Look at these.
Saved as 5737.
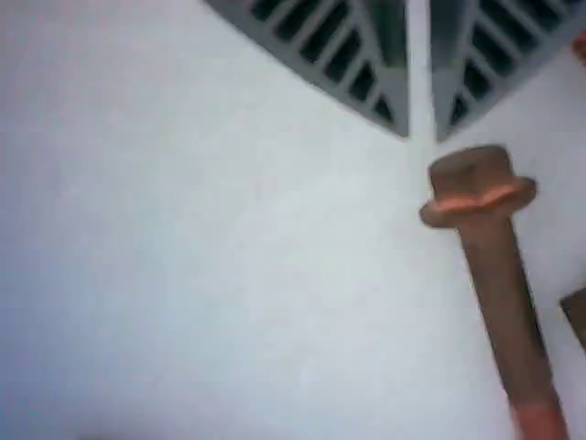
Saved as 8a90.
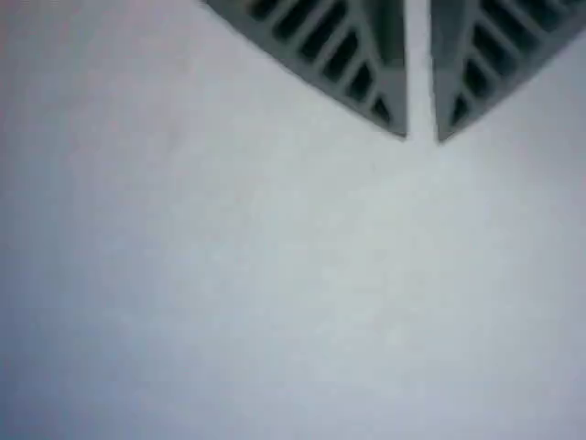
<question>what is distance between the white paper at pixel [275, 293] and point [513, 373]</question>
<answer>9.1cm</answer>
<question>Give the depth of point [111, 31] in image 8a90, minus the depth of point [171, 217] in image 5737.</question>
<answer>5.4cm</answer>
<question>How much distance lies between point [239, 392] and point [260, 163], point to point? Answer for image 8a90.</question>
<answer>9.5cm</answer>
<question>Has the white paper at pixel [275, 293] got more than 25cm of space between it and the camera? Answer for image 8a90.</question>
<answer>nope</answer>
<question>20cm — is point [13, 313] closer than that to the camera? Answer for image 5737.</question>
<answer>yep</answer>
